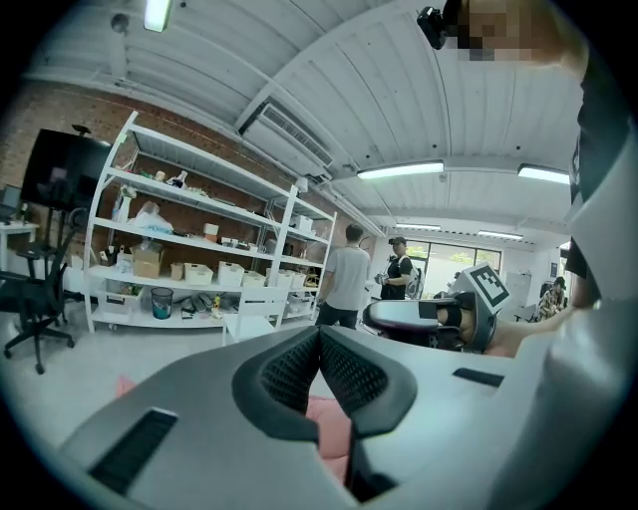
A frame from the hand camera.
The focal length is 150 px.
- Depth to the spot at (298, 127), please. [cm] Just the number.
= 169.3
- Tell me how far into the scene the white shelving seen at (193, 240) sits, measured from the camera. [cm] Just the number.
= 122.6
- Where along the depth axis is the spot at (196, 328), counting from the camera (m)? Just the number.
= 1.380
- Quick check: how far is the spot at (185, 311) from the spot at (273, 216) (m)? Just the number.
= 1.926
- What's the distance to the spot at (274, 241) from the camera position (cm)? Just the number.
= 238.9
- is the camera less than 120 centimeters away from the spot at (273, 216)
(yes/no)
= no
